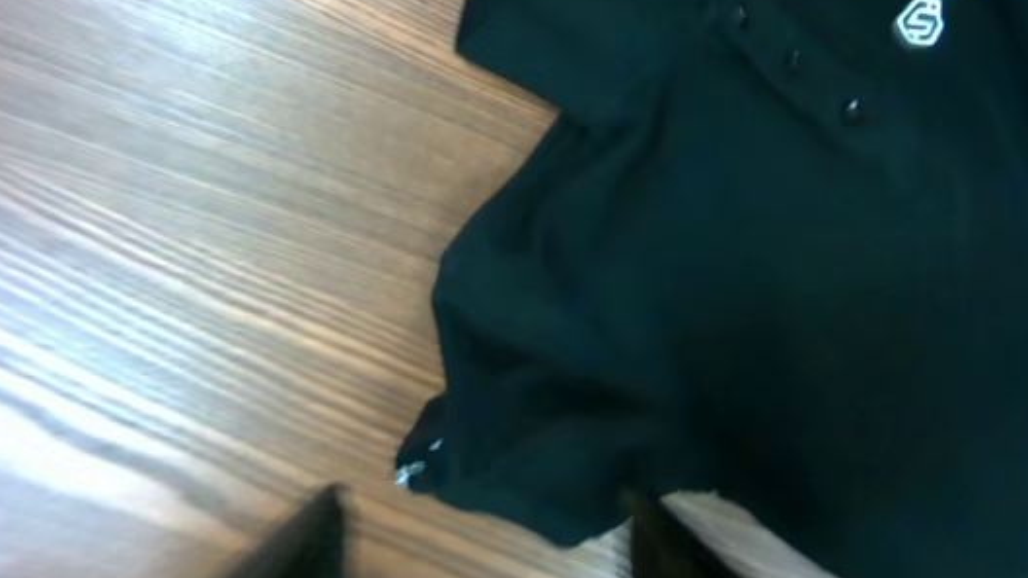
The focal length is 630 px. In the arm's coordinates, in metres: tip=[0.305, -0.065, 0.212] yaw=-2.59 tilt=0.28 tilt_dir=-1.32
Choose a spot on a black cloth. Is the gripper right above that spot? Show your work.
Black cloth: at (773, 289)
Where the gripper would land: (452, 278)
Gap right in the image ≈ 0.166 m
Gap up in the image ≈ -0.008 m
Image right, in the arm's axes = (cos(yaw), sin(yaw)) = (cos(-2.59), sin(-2.59)) = (-0.852, -0.524)
Image up, in the arm's axes = (-sin(yaw), cos(yaw)) = (0.524, -0.852)
Move = gap right × image right + gap up × image up = 0.166 × (-0.852, -0.524) + (-0.008) × (0.524, -0.852) = (-0.146, -0.080) m
New position = tip + move = (0.305, -0.065) + (-0.146, -0.080) = (0.159, -0.145) m
Distance to move = √((-0.146)² + (-0.080)²) = 0.166 m
Lined up (within 0.02 m)? 0.166 ≥ 0.02, so no
